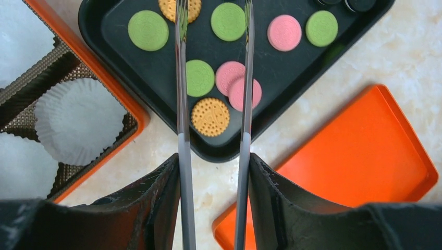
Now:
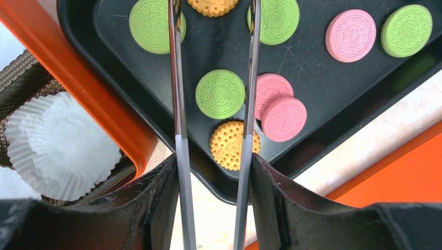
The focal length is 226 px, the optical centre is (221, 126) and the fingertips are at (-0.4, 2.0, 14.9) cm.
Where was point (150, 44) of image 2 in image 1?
[143, 43]
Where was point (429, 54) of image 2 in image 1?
[340, 43]
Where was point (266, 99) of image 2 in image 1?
[230, 80]
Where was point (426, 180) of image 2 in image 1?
[361, 138]
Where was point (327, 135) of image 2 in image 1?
[278, 103]
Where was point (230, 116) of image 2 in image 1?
[205, 94]
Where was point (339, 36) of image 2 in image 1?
[276, 33]
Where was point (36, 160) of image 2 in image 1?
[55, 136]
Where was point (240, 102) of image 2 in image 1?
[211, 82]
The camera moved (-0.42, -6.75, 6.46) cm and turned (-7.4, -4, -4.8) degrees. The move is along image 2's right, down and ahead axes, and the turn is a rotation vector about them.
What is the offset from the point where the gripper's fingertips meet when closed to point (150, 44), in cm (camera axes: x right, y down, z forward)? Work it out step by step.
Match in image 1: (143, 43)
Lens distortion: small
Without the rotation = (143, 43) rotated by (7.4, 4, 4.8) degrees = (165, 4)
Parallax in y = 4 − 44 = -40 px
Pixels from centre = 4 − 126 = -122 px
Depth = (focal length × move down − pixels from centre × move ahead) ÷ parallax = (226 × (-6.75) − (-122) × 6.46) ÷ (-40) = (-1525.5 − (-788.12)) ÷ (-40) = -737.38 ÷ (-40) = 18.4 cm
Right of the camera = (x − centre x) × depth ÷ focal length = (150 − 221) × 18.4 ÷ 226 = -5.8 cm
Down from the camera = (y − centre y) × depth ÷ focal length = (44 − 126) × 18.4 ÷ 226 = -6.7 cm
Offset = (right, down, depth) − fingertips = (-5.8, -6.7, 18.4) − (-0.4, 2.0, 14.9) = (-5.4, -8.7, 3.5) cm
Would the fingertips close on that exact spot? no
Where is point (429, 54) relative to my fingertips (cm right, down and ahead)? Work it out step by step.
Match in image 1: (340, 43)
Lens distortion: small
Without the rotation = (340, 43) rotated by (7.4, 4, 4.8) degrees = (377, 16)
Parallax in x = 377 − 429 = -52 px
Pixels from centre = 377 − 221 = 156 px
Depth = (focal length × move right − pixels from centre × move ahead) ÷ parallax = (226 × (-0.42) − 156 × 6.46) ÷ (-52) = (-94.92 − 1007.76) ÷ (-52) = -1102.68 ÷ (-52) = 21.2 cm
Right of the camera ≈ 19.8 cm
Down from the camera ≈ -6.9 cm
Offset = (right, down, depth) − fingertips = (19.8, -6.9, 21.2) − (-0.4, 2.0, 14.9) = (20.2, -8.9, 6.3) cm
Would the fingertips close on that exact spot? no
